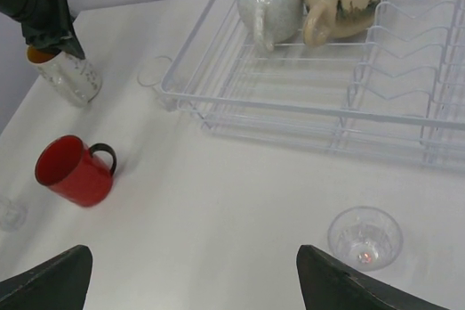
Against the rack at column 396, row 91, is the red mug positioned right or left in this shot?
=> left
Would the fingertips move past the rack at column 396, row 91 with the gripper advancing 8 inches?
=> no
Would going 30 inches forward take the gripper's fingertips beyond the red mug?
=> yes
